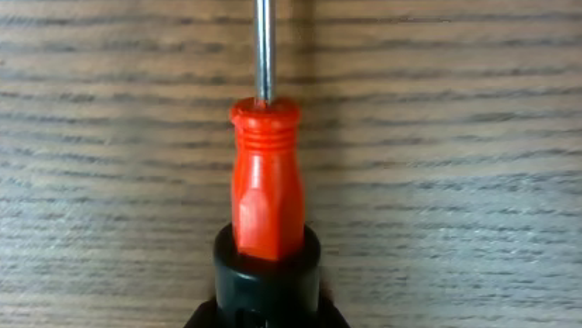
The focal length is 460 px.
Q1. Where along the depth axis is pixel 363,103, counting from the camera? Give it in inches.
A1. about 3.0 in

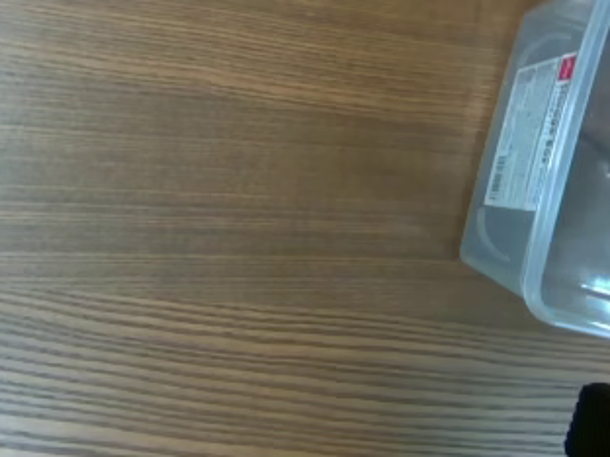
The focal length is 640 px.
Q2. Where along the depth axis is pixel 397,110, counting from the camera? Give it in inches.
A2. about 14.9 in

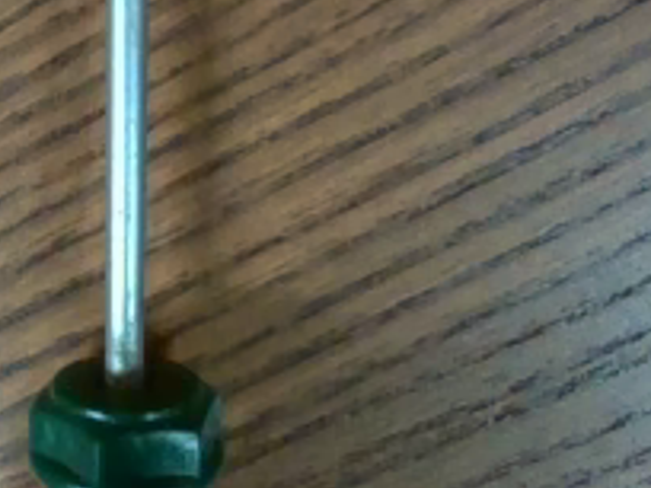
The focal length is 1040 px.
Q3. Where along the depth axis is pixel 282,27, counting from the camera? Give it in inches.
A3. about 3.3 in

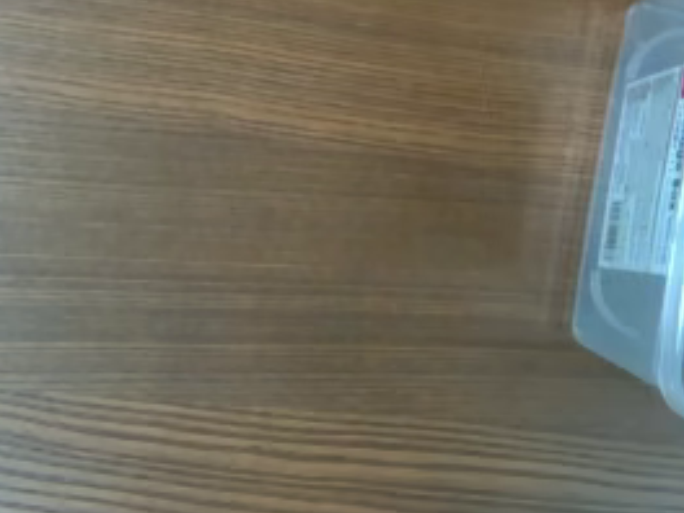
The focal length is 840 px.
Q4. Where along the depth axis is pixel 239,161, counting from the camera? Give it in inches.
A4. about 14.2 in

